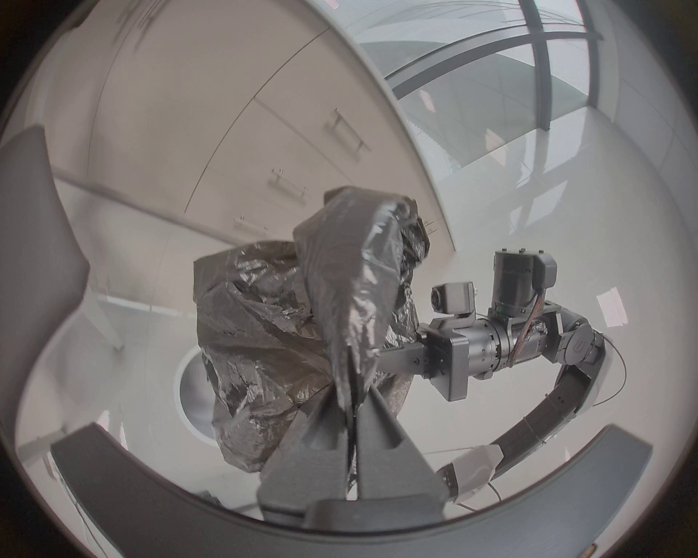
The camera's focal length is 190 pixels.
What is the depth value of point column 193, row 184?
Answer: 41.1 cm.
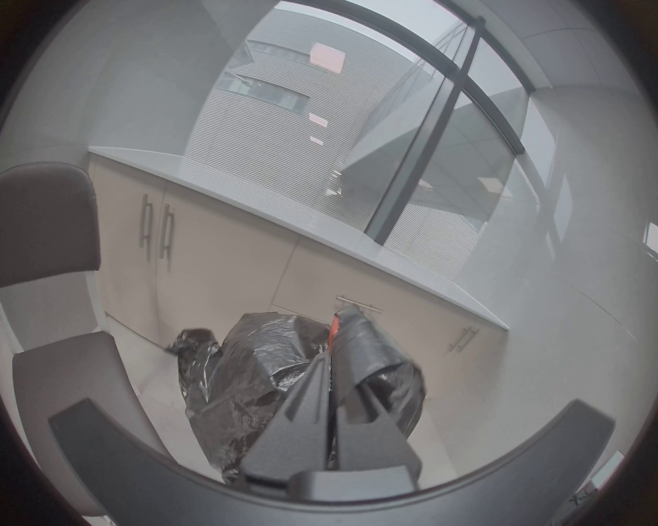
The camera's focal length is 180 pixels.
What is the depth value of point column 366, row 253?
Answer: 48.9 cm.
